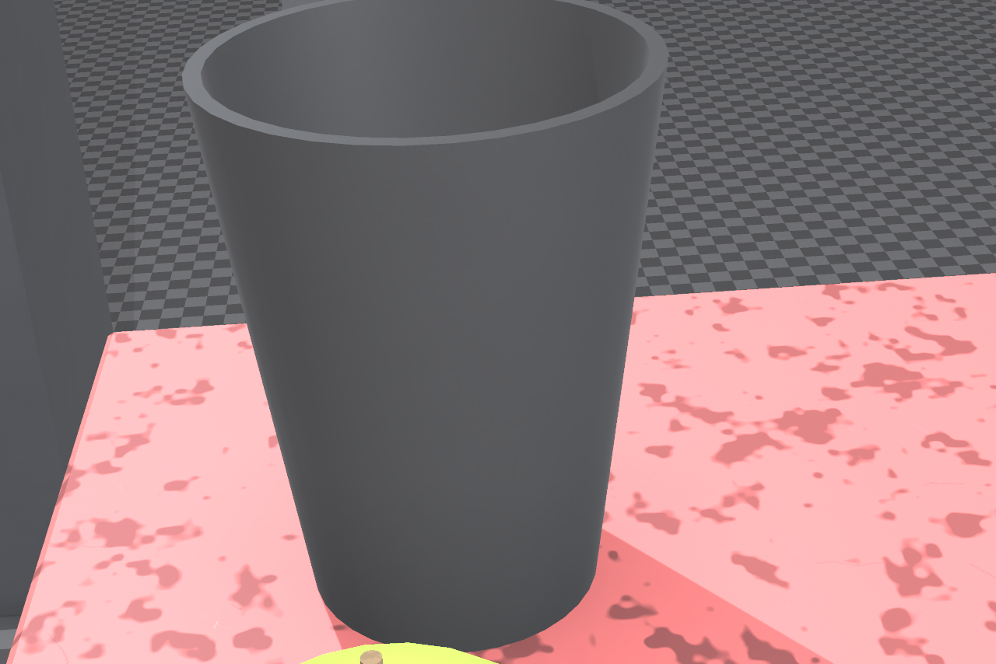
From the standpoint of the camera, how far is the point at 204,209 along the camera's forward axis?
2707 mm

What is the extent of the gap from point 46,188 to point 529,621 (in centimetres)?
146.7

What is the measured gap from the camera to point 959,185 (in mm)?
2686

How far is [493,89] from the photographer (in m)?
0.283

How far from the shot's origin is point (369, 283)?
22.6 centimetres

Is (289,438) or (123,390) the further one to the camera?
(123,390)

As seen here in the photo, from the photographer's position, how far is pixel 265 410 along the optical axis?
1.140ft

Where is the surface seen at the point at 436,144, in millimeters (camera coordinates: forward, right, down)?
(212, -9, -26)

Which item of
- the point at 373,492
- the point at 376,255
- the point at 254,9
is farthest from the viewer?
the point at 254,9

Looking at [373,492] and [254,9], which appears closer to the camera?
[373,492]

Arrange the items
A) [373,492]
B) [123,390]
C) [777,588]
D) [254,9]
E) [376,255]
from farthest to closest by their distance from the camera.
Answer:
[254,9], [123,390], [777,588], [373,492], [376,255]

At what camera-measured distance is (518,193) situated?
0.720 feet

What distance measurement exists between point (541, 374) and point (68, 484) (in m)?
0.132

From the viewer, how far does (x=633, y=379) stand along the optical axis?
1.161 feet

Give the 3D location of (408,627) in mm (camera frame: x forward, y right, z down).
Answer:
(269, -16, 53)

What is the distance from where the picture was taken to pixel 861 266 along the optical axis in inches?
95.19

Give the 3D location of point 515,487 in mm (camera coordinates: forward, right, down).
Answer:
(252, 3, 26)

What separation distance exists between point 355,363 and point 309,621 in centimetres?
6.7

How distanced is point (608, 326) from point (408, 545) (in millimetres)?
51

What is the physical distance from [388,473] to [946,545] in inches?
4.60

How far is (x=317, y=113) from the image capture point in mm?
278

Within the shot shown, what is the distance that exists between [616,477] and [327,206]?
121mm
